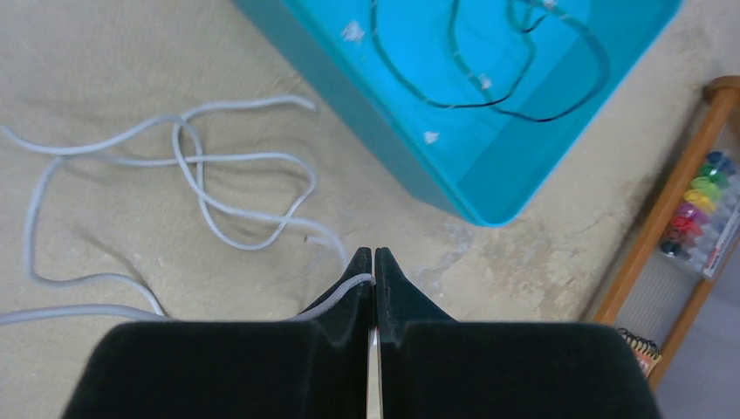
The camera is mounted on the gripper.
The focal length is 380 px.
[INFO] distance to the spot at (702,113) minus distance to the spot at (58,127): 202 mm
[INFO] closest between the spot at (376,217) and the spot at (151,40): the spot at (151,40)
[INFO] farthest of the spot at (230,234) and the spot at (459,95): the spot at (459,95)
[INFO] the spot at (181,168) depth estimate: 171 mm
